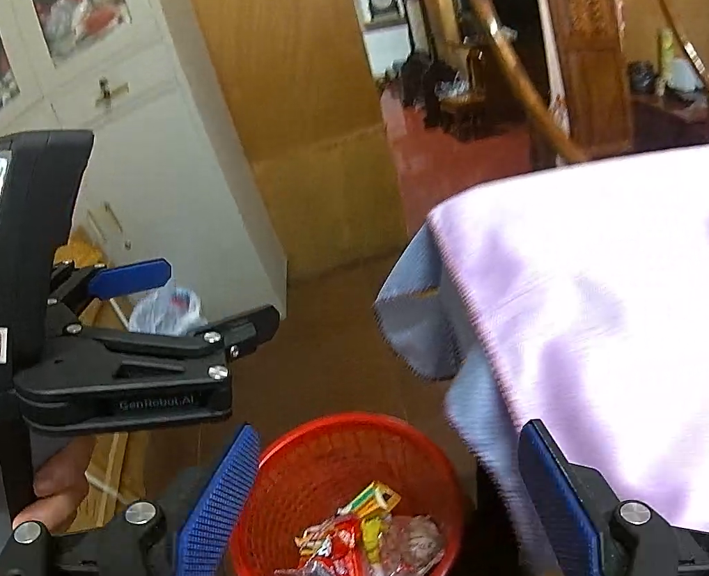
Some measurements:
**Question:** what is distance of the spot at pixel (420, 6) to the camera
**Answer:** 325 centimeters

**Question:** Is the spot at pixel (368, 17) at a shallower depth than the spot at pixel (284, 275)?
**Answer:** no

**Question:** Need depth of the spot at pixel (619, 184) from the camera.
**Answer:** 26 centimeters

